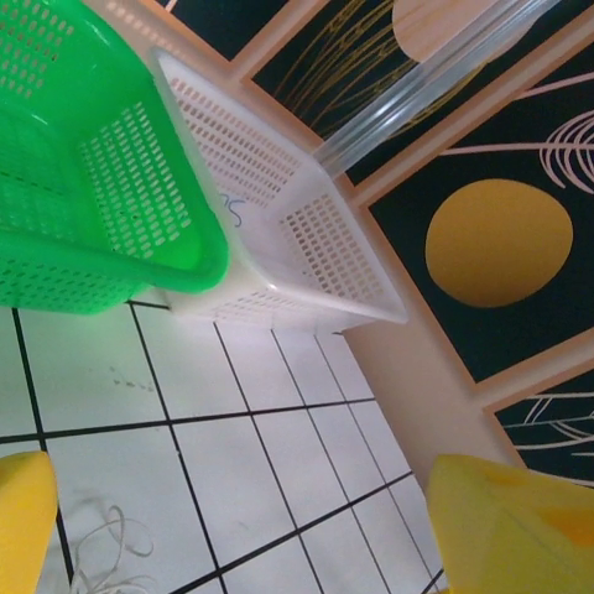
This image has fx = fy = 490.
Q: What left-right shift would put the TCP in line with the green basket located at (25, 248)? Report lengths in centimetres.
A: 8.6 to the left
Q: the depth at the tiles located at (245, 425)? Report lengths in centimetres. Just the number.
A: 40.8
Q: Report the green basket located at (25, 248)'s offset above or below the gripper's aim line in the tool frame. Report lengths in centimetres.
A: 0.3 up
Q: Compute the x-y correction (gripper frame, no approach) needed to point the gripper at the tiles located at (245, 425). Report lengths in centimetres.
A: 0.8 to the right / 20.3 down
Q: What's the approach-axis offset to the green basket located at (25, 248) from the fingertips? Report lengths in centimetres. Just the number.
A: 11.7
